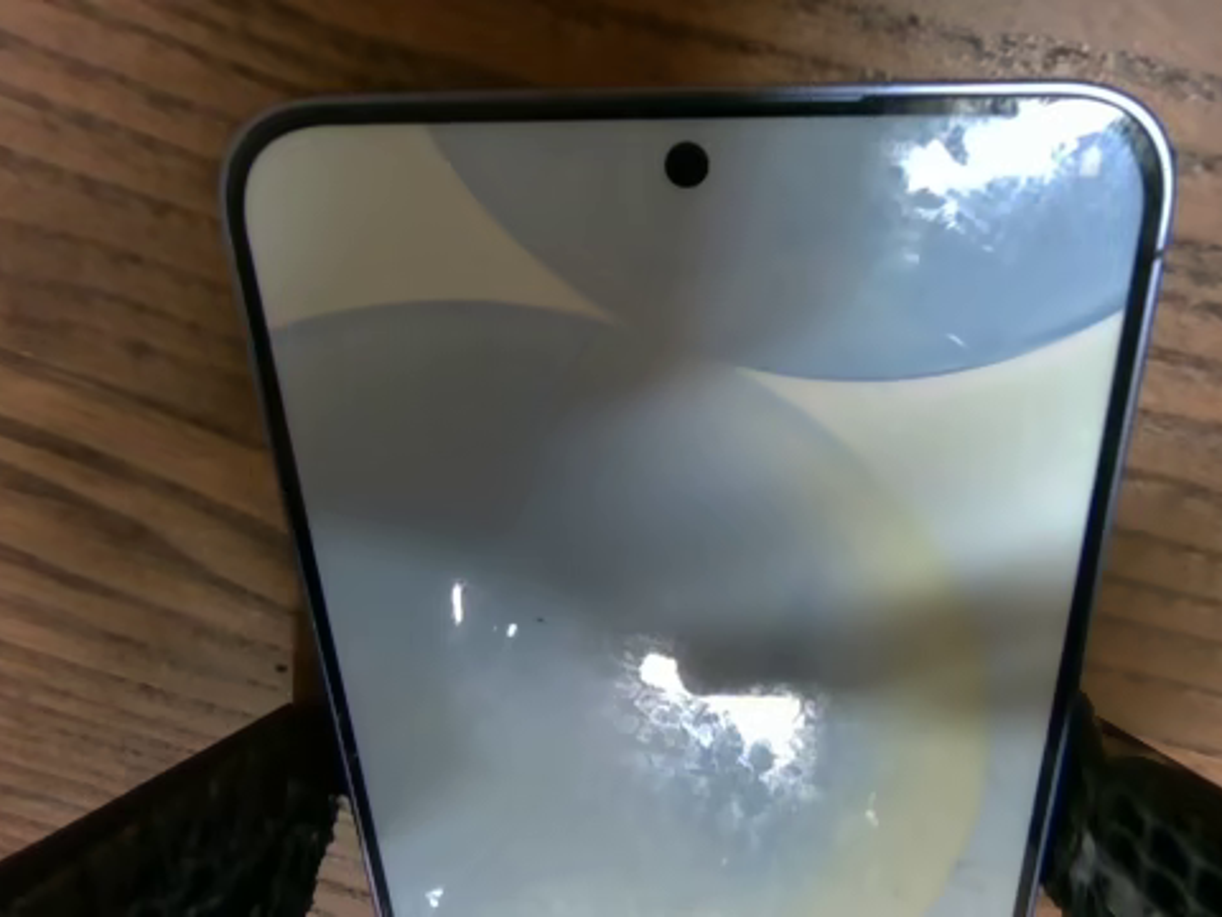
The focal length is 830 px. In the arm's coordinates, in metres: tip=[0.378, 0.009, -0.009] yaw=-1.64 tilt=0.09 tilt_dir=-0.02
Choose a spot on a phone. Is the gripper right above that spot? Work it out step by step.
Phone: at (698, 342)
Spot straight below the gripper: (689, 752)
Gap right in the image ≈ 0.001 m
Gap up in the image ≈ 0.050 m
Image right, in the arm's axes = (cos(yaw), sin(yaw)) = (cos(-1.64), sin(-1.64)) = (-0.069, -0.998)
Image up, in the arm's axes = (-sin(yaw), cos(yaw)) = (0.998, -0.069)
Move = gap right × image right + gap up × image up = 0.001 × (-0.069, -0.998) + 0.050 × (0.998, -0.069) = (0.050, -0.004) m
Target = tip + move = (0.378, 0.009) + (0.050, -0.004) = (0.428, 0.005) m
Distance to move = √(0.050² + (-0.004)²) = 0.050 m
Lined up (within 0.02 m)? 0.050 ≥ 0.02, so no
